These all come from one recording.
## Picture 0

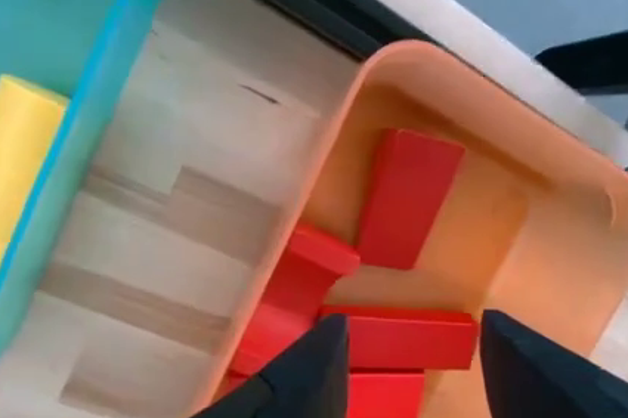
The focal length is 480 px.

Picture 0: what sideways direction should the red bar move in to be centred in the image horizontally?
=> Left
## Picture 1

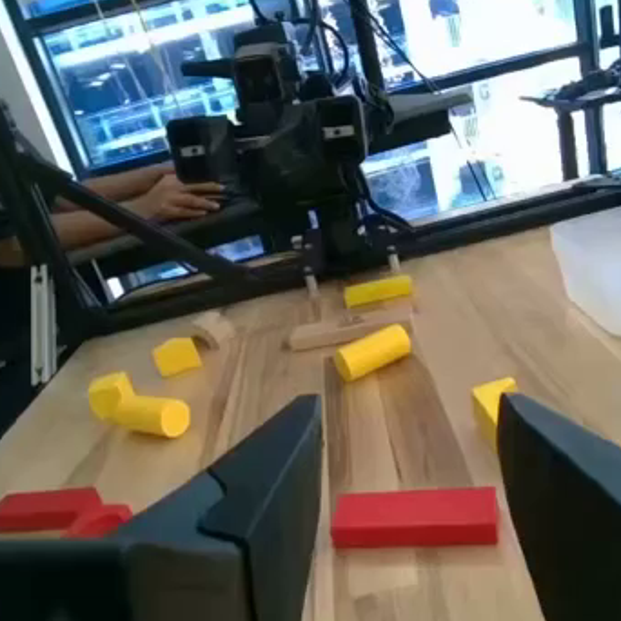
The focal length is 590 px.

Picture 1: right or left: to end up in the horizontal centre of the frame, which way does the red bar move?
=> Left
